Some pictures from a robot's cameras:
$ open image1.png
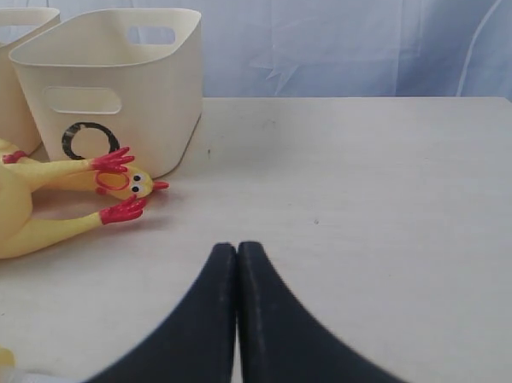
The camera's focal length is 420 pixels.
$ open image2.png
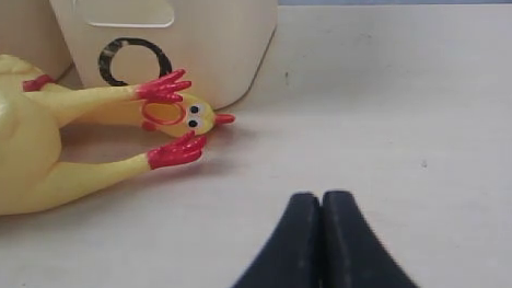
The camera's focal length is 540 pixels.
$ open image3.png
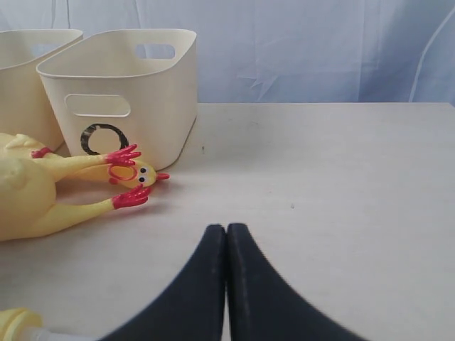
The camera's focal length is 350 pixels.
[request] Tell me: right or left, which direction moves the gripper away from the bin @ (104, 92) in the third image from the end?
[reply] right
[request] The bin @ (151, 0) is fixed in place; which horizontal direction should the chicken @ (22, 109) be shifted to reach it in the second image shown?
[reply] right
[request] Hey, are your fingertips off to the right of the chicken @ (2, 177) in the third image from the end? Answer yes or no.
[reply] yes
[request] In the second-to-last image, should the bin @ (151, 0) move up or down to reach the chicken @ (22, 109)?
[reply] down
